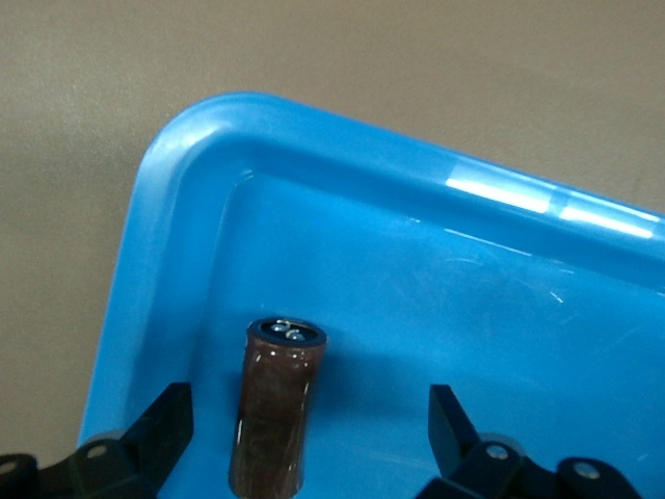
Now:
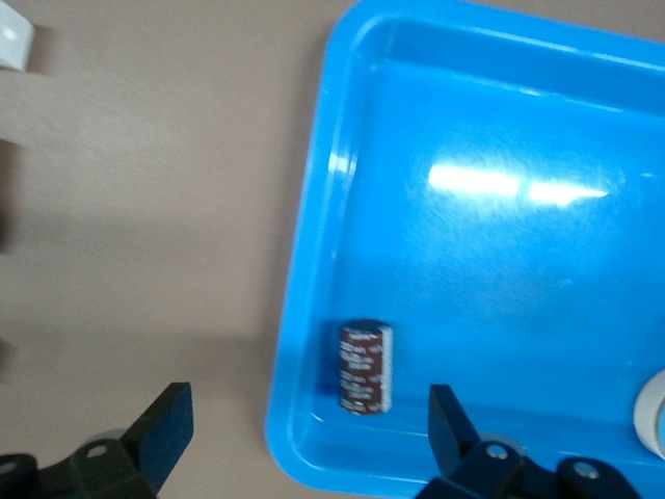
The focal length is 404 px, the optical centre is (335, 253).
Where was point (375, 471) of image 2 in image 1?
out of view
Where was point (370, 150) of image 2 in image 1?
[225, 297]
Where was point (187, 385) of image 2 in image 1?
on the gripper
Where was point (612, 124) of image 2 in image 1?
[583, 293]
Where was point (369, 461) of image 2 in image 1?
out of view
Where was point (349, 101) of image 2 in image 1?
[171, 248]
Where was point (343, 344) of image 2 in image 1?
out of view
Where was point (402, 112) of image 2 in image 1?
[276, 249]
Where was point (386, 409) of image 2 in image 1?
out of view
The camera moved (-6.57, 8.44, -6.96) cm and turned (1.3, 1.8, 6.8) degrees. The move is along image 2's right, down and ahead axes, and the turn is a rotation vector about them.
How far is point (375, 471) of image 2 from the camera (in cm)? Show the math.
Match in image 1: out of view, so can't triangulate
Depth by eye ~ 22.3 cm
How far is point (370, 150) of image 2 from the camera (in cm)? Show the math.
Match in image 1: (225, 297)
Lens distortion: small
Without the rotation = (225, 297) rotated by (-1.3, -1.8, -6.8) degrees = (218, 320)
Shift in y = 320 - 150 = 170 px
Pixels from centre = 320 - 253 = 67 px
Depth = (focal length * move down - pixels from centre * move ahead) / shift = (404 * 8.44 - 67 * (-6.96)) / 170 = (3409.76 - (-466.32)) / 170 = 3876.08 / 170 = 22.8 cm
